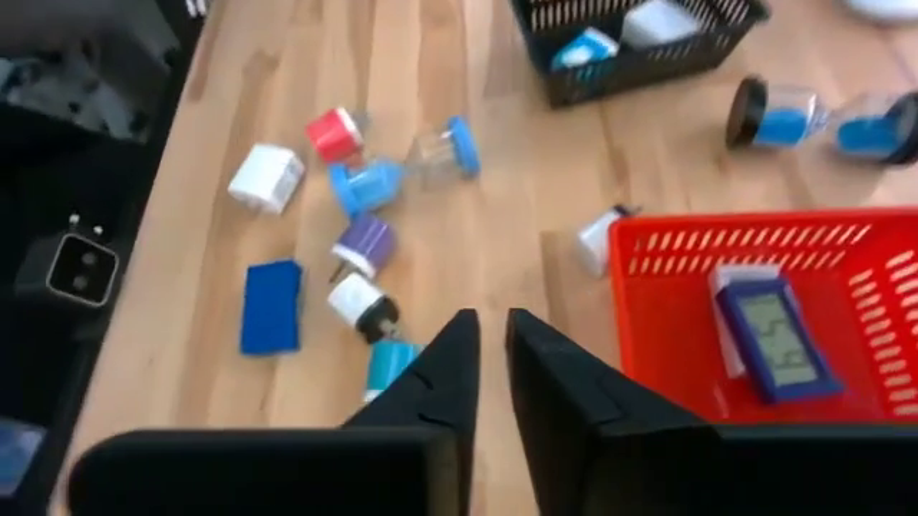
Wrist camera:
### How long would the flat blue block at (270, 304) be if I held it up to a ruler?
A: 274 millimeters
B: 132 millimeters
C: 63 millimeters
C

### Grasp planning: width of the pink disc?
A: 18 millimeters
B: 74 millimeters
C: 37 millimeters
C

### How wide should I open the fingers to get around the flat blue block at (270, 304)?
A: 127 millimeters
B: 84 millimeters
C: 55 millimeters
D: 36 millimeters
D

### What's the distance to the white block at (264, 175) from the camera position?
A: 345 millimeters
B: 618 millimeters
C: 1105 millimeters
A

